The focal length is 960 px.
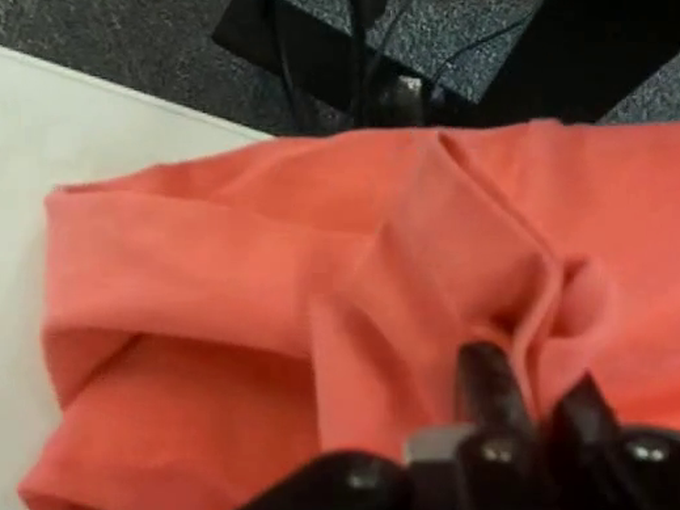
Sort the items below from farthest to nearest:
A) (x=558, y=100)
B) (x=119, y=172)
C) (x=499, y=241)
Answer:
1. (x=558, y=100)
2. (x=119, y=172)
3. (x=499, y=241)

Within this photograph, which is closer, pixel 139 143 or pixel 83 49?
pixel 139 143

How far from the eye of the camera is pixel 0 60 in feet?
0.947

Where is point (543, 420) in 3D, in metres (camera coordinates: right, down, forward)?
(0.032, 0.026, 0.152)

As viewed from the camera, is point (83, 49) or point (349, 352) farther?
point (83, 49)

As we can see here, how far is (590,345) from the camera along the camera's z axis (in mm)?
169

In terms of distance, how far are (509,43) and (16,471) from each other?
0.921 metres

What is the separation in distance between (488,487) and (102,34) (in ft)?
3.466

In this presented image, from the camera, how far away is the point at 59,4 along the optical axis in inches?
43.23

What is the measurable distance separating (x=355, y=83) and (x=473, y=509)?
0.902 metres

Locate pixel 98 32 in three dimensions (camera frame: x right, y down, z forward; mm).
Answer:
(-273, -252, 1096)

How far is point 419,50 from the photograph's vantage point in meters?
1.088

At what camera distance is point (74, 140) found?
0.286m

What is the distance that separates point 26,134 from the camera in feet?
0.938

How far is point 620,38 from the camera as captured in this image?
1.848 feet

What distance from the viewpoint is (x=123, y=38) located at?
3.599 ft

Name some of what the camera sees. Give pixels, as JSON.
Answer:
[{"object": "coral-red sweatshirt", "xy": [649, 272]}]

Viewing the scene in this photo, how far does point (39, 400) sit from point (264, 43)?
787 mm
